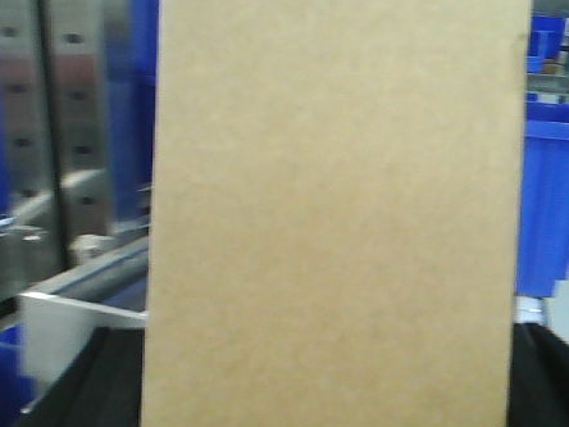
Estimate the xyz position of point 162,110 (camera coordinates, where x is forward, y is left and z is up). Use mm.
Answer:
(85, 16, 14)

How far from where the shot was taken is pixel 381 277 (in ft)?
0.276

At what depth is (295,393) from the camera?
3.42 inches

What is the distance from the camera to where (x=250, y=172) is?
0.275 feet

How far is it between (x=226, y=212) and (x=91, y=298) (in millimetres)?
465

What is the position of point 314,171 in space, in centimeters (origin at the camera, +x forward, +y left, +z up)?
(8.3, -0.4, 0.6)

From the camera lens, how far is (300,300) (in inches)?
3.36

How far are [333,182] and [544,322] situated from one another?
1.799 ft

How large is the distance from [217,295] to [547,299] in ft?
1.908

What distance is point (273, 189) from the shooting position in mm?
84

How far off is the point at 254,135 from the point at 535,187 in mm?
545

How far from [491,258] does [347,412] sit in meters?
0.028

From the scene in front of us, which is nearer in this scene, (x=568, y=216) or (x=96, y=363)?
(x=96, y=363)

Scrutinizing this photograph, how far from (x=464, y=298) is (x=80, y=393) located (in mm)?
54

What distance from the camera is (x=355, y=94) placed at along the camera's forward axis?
82 millimetres

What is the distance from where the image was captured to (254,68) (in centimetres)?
8.2

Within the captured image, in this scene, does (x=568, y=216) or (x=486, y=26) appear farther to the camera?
(x=568, y=216)

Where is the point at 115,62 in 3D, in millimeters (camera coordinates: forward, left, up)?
(590, 155, 140)

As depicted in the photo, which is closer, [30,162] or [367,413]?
[367,413]

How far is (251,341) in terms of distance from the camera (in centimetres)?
8.6

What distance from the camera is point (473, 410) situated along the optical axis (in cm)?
8.6
